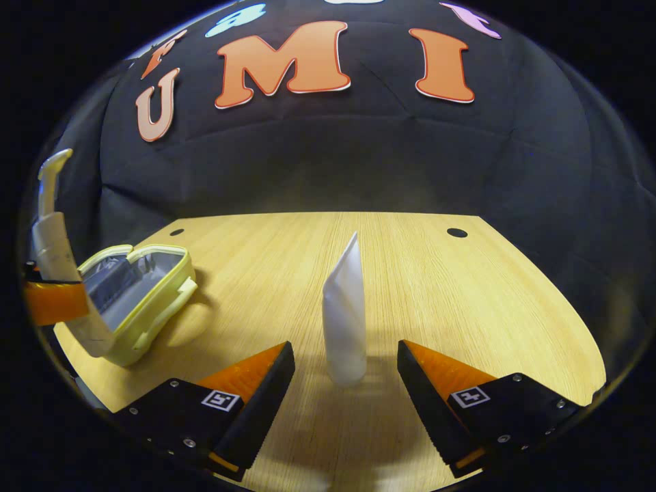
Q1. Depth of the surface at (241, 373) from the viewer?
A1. About 9.9 centimetres.

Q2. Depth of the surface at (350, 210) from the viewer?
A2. About 66.4 centimetres.

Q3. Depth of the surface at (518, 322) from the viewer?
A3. About 22.0 centimetres.

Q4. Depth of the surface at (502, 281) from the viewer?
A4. About 31.4 centimetres.

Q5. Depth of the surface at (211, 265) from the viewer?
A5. About 44.9 centimetres.

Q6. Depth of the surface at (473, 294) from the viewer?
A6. About 30.1 centimetres.

